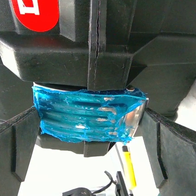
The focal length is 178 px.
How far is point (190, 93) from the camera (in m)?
0.18
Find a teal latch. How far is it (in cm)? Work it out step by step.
Pixel: (88, 115)
Edges: (38, 112), (141, 117)
Size in pixels = sqrt((141 - 38)^2 + (117 - 112)^2) = 103 px
Physical size ≈ 7.9 cm
Distance = focal length * physical size / size in pixels = 178 * 7.9 / 103 = 13.7 cm
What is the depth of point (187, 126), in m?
0.19
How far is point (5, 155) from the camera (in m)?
0.09
